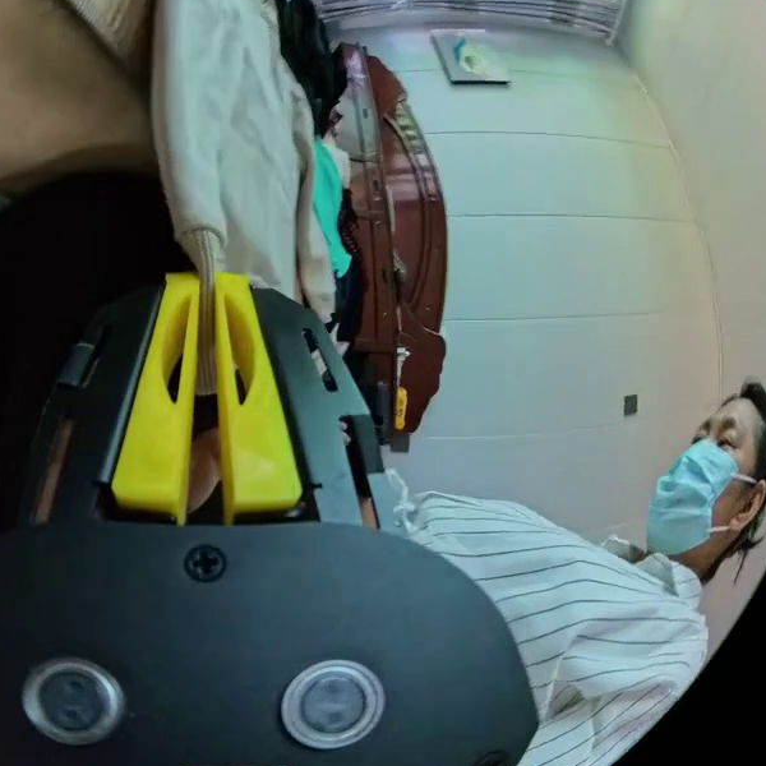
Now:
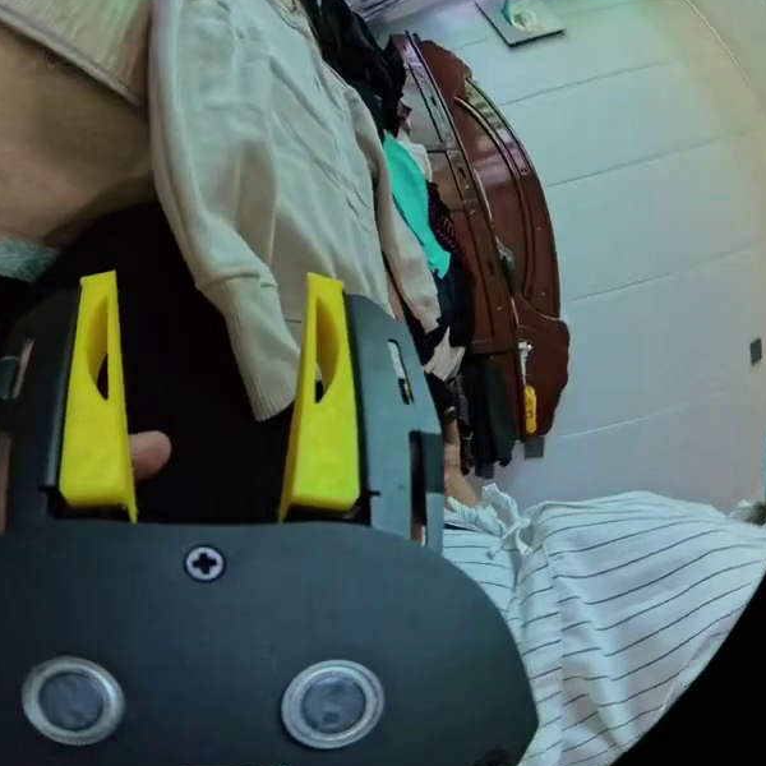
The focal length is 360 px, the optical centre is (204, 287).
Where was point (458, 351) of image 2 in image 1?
[343, 346]
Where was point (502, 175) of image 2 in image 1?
[411, 194]
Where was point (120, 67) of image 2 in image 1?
[124, 29]
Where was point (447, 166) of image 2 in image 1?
[363, 175]
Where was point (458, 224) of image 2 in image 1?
[363, 231]
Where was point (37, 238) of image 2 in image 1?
out of view
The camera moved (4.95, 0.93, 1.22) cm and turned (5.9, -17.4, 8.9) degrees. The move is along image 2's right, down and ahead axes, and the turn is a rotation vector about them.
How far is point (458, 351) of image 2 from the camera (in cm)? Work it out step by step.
Same point in image 1: (343, 346)
Lens distortion: too large to triangulate
Depth ≈ 99.7 cm
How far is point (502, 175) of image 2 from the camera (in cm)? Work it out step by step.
Same point in image 1: (411, 194)
Lens distortion: too large to triangulate
Depth ≈ 137.2 cm
